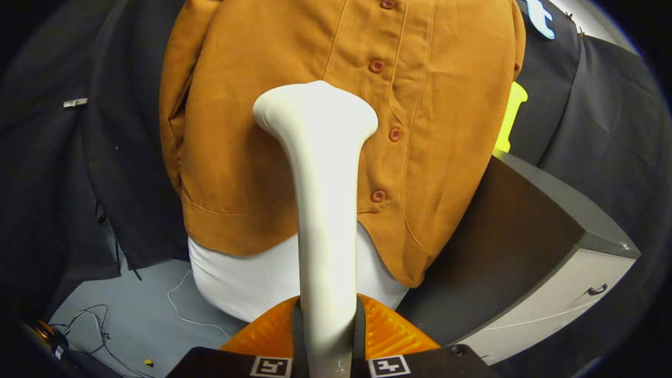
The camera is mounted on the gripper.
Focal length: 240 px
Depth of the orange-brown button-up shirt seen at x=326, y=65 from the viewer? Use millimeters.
~215 mm.
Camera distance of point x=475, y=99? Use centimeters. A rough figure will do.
~23 cm.
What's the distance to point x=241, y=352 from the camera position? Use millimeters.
~70 mm.
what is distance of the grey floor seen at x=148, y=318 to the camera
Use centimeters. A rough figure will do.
~84 cm.
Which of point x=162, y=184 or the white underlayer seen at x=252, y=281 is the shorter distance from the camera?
The white underlayer seen at x=252, y=281.
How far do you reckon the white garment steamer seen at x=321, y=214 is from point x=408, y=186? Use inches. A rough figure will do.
~7 in.
